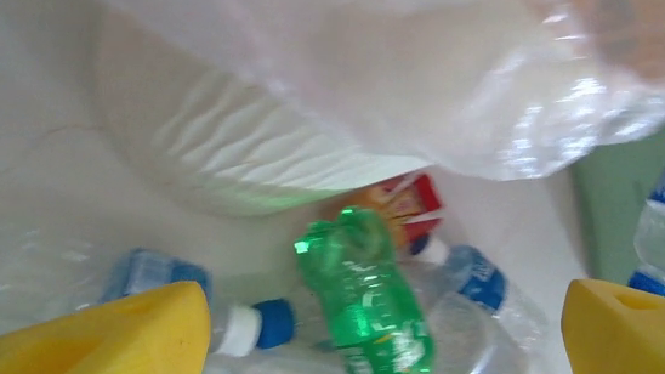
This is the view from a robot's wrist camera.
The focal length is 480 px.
Packing a shelf left to right in the order shown in the photo, does the white cap at (245, 319) go in after or before the bottle at (378, 328)?
before
Scanning the image like a line of Arabic text, which would you come to first, the bottle at (378, 328) or the white cap at (245, 319)?
the bottle
